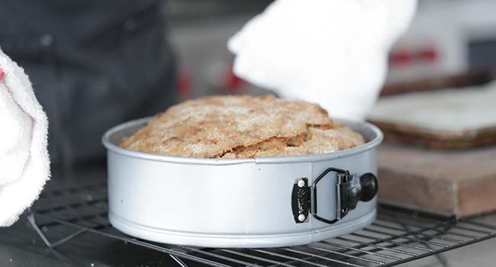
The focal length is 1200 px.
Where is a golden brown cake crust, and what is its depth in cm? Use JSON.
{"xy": [241, 130], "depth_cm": 103.3}
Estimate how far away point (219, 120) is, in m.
1.060
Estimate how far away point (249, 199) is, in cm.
97.8
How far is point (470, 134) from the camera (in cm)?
133.8
